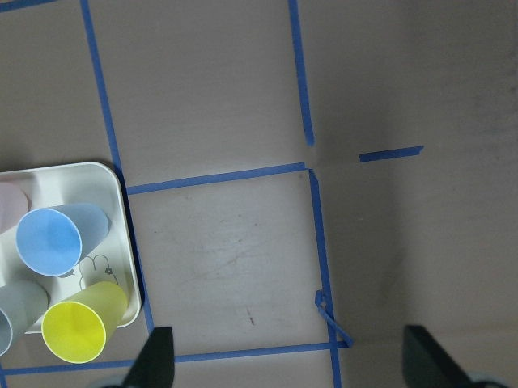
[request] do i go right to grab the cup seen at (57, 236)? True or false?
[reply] false
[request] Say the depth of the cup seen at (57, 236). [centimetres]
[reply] ~45.6 cm
